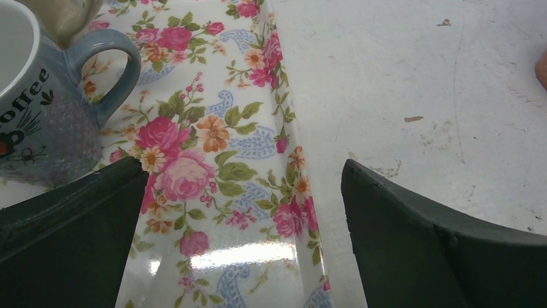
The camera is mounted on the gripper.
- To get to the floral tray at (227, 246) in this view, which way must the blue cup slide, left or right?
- right
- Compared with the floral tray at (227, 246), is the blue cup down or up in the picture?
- up
